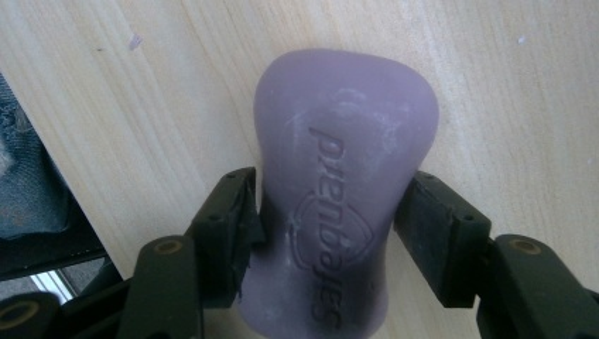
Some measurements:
the soap bar located at (342, 185) range from camera = 8.6cm
depth of the surface at (321, 72) = 8.5cm
measured depth of the surface at (495, 249) = 6.5cm
the surface at (455, 263) vs the surface at (67, 72) nearer camera = the surface at (455, 263)
the soap bar located at (342, 185) to the surface at (473, 293) straight line = 4.0cm
Euclidean distance the surface at (495, 249) to the surface at (399, 82) = 4.8cm
